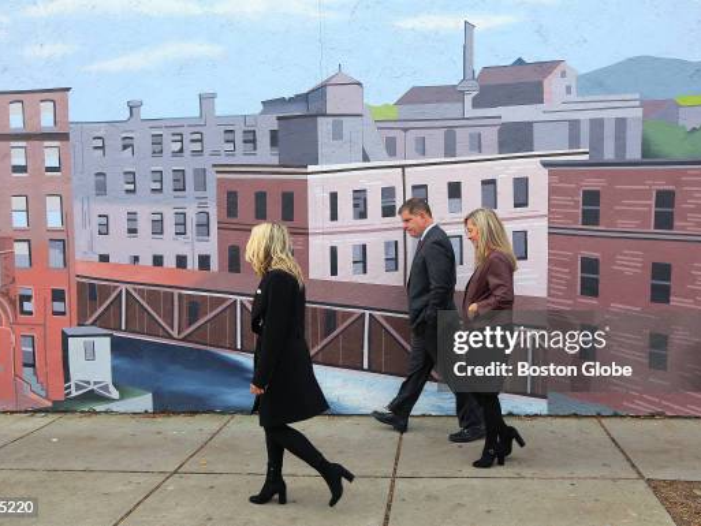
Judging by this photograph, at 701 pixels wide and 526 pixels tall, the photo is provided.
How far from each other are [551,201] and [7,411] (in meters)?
5.10

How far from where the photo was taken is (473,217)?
5.75m

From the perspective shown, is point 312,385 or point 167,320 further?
point 167,320

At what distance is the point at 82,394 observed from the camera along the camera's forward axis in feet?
24.9

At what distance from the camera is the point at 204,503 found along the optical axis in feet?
16.9

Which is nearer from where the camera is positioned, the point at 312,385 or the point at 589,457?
the point at 312,385

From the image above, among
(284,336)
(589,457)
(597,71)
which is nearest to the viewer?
(284,336)

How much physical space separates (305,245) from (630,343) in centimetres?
280

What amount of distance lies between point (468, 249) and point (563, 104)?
1.43m

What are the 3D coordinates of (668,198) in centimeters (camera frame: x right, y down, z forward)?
(251, -51, 666)

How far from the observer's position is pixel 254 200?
7254mm

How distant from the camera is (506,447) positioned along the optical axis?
575 cm

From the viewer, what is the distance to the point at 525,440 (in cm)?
643

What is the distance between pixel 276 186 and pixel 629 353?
3.23 m

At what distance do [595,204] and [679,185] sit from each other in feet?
2.16

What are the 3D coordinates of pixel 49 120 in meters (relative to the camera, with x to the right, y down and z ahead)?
(-2.62, -1.24, 7.43)

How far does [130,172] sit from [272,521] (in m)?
3.72

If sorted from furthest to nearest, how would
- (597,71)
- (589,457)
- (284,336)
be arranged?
(597,71)
(589,457)
(284,336)

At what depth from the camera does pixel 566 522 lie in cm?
472

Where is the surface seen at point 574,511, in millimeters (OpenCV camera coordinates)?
(1294, 1436, 4877)

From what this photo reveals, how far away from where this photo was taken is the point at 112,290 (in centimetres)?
748

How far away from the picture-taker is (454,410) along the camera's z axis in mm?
7176
